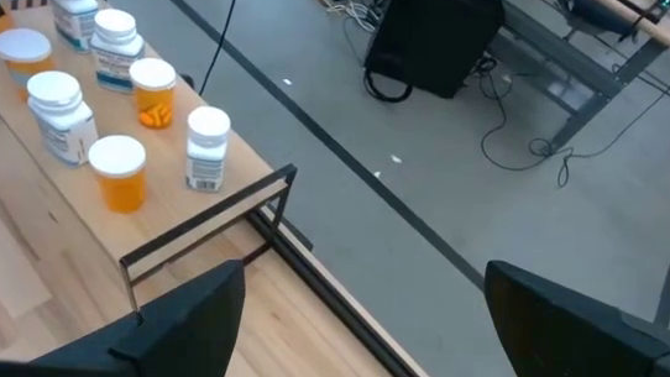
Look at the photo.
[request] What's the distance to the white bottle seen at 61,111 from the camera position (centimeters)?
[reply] 35.6cm from the camera.
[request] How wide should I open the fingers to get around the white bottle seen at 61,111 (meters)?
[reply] Just about 0.046m.
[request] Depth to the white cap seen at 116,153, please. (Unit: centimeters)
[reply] That's 35.2cm.
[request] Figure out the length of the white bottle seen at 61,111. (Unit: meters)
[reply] Best guess, 0.092m.
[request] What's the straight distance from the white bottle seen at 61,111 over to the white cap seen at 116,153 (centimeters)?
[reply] About 6.5cm apart.
